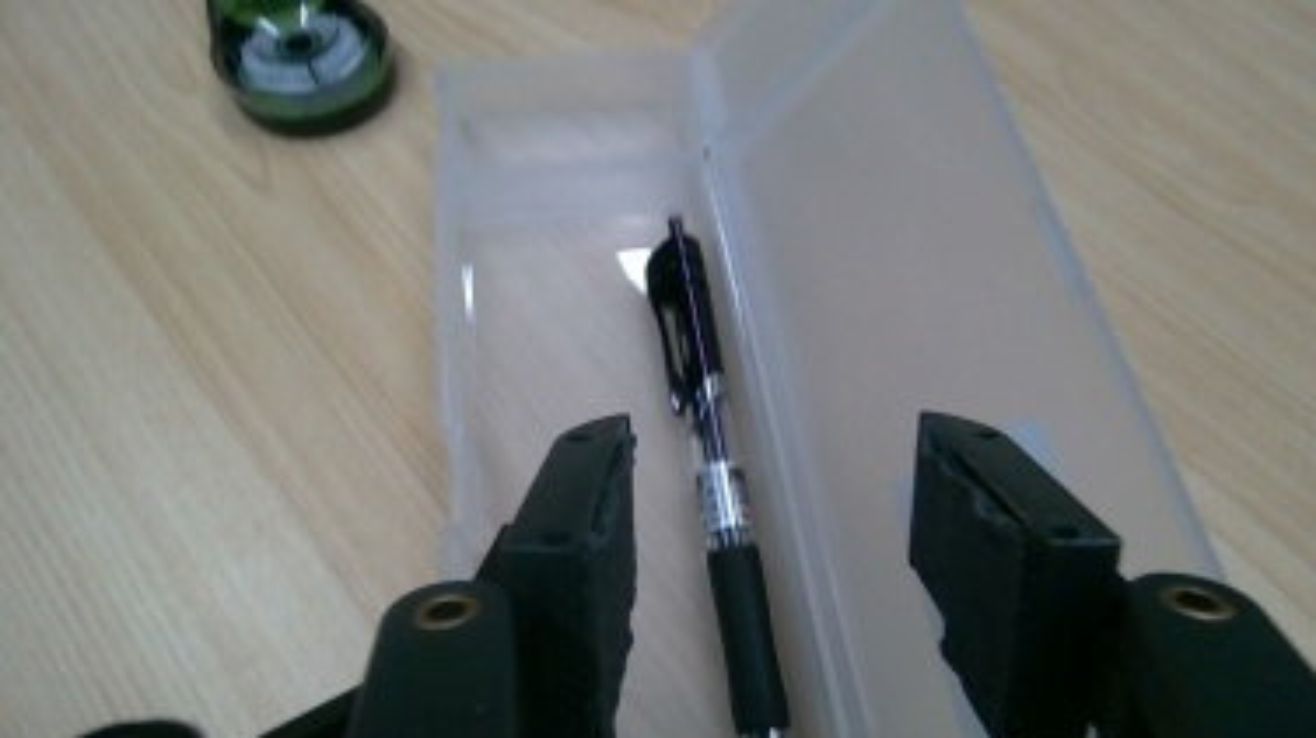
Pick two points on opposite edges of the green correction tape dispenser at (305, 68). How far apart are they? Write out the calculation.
Real size ~ 4.8 cm
Edge pixels: (215, 68), (390, 68)
Size in pixels = 390 - 215 = 175 px
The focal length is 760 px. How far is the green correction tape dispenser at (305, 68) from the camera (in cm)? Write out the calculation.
Depth = focal length * real size / size in pixels = 760 * 4.8 / 175 = 20.8 cm
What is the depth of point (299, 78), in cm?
21.4
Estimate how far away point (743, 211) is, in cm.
22.2
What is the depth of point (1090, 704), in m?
0.073
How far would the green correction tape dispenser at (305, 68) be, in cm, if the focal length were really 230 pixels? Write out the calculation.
Depth = focal length * real size / size in pixels = 230 * 4.8 / 175 = 6.3 cm
